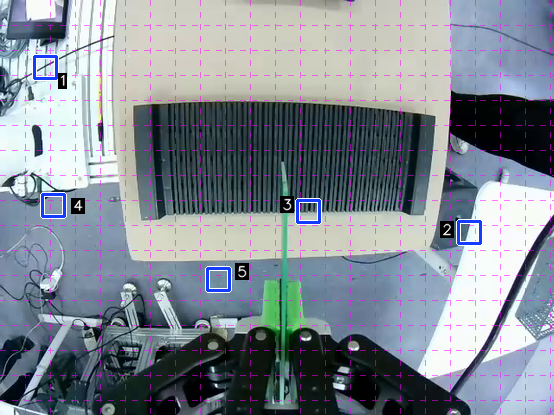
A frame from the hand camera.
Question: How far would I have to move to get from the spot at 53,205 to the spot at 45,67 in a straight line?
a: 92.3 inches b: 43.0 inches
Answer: b

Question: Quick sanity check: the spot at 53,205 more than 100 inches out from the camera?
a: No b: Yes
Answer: a

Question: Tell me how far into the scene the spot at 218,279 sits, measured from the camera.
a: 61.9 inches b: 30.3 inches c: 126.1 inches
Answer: a

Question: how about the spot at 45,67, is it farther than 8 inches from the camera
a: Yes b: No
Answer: a

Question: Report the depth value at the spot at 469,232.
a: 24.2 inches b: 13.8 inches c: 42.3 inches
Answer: a

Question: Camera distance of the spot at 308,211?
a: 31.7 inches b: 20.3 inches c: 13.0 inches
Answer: b

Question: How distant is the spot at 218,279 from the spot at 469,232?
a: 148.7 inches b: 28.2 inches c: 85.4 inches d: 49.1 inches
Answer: d

